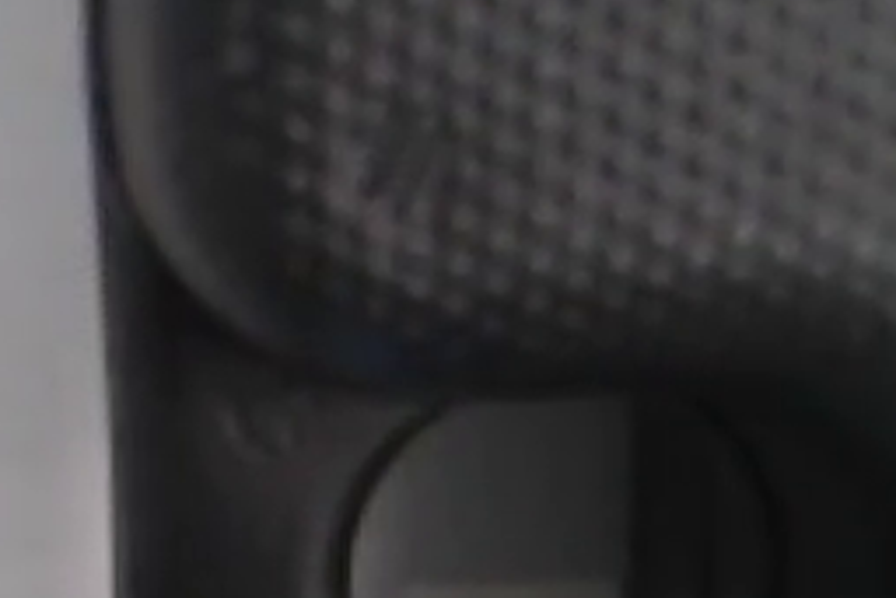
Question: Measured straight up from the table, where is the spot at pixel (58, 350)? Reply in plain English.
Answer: Its height is 0.0 cm.

